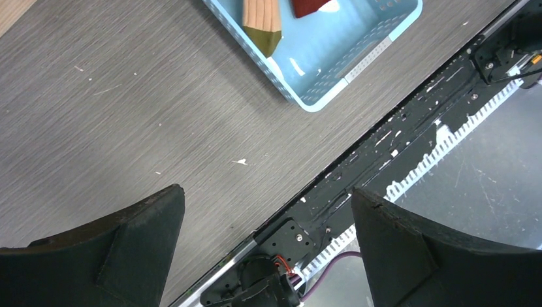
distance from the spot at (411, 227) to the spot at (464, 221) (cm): 57.6
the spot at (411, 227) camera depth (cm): 8.8
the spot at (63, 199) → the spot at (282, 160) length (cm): 31.4
